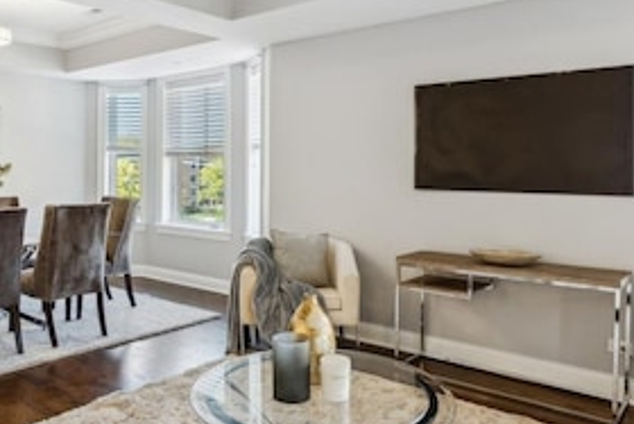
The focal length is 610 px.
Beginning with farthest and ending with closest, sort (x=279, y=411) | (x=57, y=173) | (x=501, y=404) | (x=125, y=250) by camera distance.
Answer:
(x=57, y=173) > (x=125, y=250) > (x=501, y=404) > (x=279, y=411)

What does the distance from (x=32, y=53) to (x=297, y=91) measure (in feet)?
9.84

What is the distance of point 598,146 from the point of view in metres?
3.54

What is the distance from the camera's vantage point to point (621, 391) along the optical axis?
135 inches

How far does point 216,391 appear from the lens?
2.22 metres

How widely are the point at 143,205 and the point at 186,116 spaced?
3.80ft

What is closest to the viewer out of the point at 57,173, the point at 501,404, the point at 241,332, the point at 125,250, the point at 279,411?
the point at 279,411

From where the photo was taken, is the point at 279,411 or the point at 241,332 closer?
the point at 279,411

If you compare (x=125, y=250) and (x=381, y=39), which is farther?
(x=125, y=250)

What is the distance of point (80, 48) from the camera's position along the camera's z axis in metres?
5.93

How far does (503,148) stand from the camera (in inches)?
151

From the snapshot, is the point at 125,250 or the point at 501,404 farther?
the point at 125,250

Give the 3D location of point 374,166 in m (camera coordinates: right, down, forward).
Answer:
(0.38, -0.33, 4.39)

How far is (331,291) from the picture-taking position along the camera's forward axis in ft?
13.5

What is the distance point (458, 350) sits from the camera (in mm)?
4091

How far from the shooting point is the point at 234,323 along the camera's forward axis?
4.10m

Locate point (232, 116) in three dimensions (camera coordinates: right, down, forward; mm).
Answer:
(-851, -940, 5904)

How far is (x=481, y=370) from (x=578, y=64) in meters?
1.90

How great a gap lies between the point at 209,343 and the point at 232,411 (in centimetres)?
237

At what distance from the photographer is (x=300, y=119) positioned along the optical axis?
4715 mm

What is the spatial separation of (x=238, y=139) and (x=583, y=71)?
3.24 m

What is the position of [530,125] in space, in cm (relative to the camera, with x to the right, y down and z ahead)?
(123, -52, 374)

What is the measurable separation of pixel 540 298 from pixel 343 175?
1.55 meters
